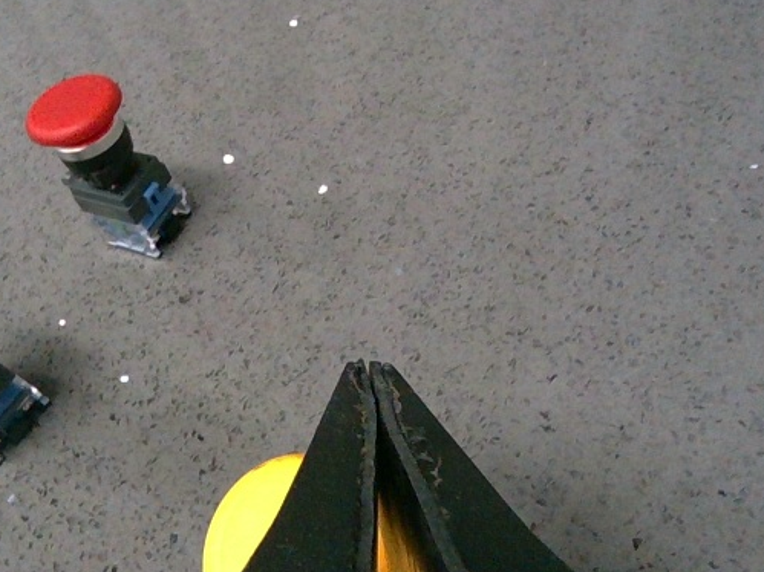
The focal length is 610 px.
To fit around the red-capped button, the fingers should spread 36 mm.
